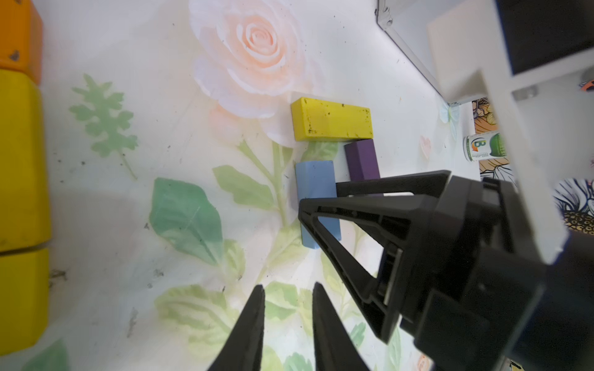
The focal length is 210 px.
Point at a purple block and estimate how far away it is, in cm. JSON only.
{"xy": [362, 159], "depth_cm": 19.4}
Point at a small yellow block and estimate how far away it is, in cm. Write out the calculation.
Pixel: (326, 121)
Endpoints: (331, 141), (332, 102)
Apparent size = sqrt((332 - 331)^2 + (141 - 102)^2) = 39 px
Actual size: about 3.1 cm
Depth = focal length * actual size / apparent size = 210 * 3.1 / 39 = 16.7 cm
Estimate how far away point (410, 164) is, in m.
0.281
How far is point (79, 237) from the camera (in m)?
0.091
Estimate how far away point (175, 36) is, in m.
0.122
